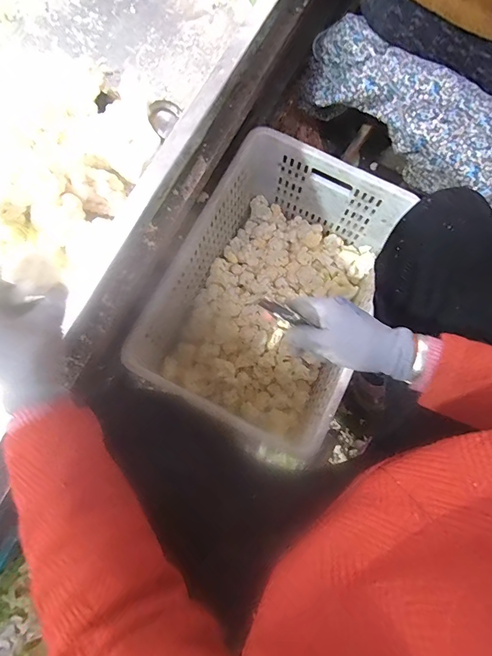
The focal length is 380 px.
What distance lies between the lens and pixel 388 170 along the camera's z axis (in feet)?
3.303

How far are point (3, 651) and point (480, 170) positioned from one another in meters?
0.946

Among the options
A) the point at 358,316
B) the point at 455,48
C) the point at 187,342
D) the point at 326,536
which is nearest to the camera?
the point at 326,536

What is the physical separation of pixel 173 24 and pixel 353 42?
1.001 feet

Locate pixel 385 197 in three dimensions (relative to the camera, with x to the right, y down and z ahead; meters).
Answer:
(0.260, -0.244, 0.715)

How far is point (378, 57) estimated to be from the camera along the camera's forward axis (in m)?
0.621

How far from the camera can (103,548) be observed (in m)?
0.294

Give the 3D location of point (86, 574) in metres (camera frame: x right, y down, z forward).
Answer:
(-0.115, 0.179, 0.277)

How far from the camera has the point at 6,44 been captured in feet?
2.067

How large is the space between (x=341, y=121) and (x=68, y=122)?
27.28 inches

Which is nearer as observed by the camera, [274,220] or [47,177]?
[47,177]

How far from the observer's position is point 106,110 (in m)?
0.522

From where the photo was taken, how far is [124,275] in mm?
515

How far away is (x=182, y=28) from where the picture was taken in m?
0.641

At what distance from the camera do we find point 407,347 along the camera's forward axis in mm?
375

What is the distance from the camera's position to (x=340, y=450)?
0.832 m

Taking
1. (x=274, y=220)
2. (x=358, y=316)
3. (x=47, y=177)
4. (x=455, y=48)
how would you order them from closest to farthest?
1. (x=358, y=316)
2. (x=47, y=177)
3. (x=455, y=48)
4. (x=274, y=220)

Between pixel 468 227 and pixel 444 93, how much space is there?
0.993 feet

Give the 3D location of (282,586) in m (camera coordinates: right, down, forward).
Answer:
(0.022, 0.154, 0.229)

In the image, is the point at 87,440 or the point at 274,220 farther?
the point at 274,220

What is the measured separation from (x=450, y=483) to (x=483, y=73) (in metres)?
0.663

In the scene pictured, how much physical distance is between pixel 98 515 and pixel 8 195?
0.377 metres
